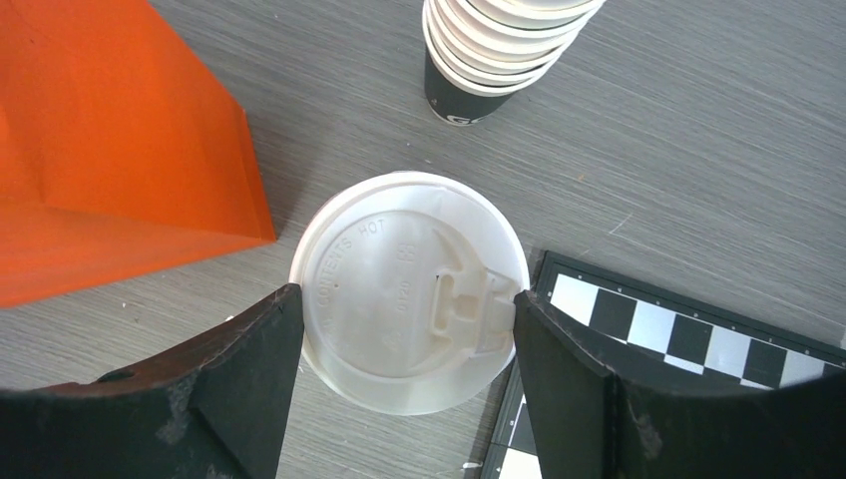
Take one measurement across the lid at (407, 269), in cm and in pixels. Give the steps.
Actual span ~ 8.3 cm
Edges: (391, 174), (433, 411)
Apparent span = sqrt((433 - 391)**2 + (411 - 174)**2) = 241 px
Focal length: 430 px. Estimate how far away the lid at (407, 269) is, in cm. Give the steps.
Distance = focal length * actual span / apparent span = 430 * 8.3 / 241 = 14.8 cm
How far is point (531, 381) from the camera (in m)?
0.13
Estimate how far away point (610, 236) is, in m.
0.38
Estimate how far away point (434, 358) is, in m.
0.15
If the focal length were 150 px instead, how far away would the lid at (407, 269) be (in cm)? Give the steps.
Distance = focal length * actual span / apparent span = 150 * 8.3 / 241 = 5.2 cm
